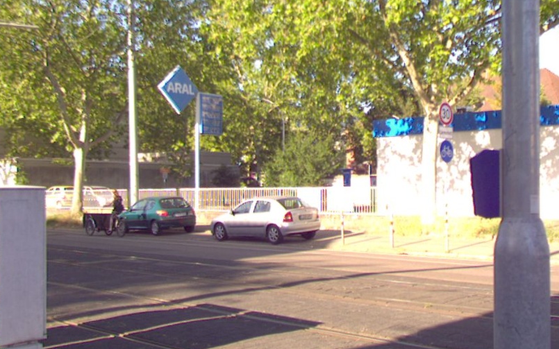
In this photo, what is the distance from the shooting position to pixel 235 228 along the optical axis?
892 inches

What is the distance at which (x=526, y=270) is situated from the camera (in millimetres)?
13005

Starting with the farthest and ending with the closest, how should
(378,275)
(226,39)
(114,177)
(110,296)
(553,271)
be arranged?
(114,177)
(226,39)
(553,271)
(378,275)
(110,296)

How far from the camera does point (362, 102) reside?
62474 mm

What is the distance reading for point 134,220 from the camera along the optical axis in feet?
89.5

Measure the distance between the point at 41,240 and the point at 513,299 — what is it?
19.1 feet

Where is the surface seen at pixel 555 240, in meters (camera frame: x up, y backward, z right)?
(-1.69, -17.70, 7.28)

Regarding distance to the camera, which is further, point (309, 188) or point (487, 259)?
point (309, 188)

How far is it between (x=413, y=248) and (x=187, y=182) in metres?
39.0

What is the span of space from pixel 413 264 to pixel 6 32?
2329cm

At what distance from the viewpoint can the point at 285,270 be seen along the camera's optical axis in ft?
40.0

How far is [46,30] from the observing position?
3197 centimetres

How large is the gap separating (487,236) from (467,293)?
10.6 m

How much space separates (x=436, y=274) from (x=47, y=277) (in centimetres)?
793

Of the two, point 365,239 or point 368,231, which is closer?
point 365,239

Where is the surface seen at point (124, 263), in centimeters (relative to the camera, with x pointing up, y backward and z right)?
(-168, -1368, -296)

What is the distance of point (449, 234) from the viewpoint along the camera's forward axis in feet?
66.3

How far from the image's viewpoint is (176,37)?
32978mm

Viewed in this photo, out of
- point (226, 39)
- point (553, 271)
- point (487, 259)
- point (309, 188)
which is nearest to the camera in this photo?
point (553, 271)

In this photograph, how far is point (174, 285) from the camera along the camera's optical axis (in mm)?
10309

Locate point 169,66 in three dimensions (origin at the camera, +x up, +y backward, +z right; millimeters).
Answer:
(5662, -38008, -5831)

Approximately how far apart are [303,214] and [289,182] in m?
12.0

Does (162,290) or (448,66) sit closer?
(162,290)
